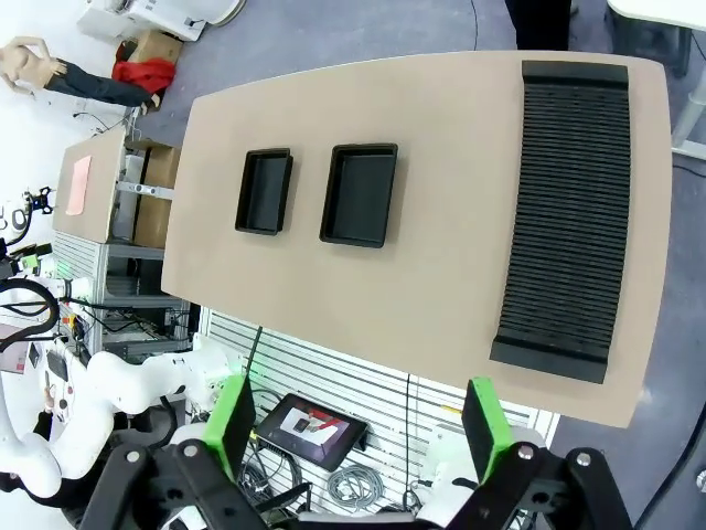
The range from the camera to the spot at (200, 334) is 120.3 cm.
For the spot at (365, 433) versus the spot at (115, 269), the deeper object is the spot at (115, 269).
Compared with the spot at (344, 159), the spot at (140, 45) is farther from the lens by 168.4 cm.
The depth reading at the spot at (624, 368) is 48.2 cm.
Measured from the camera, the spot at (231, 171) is 94.6 cm away.
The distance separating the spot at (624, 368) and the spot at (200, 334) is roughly 115.4 cm.
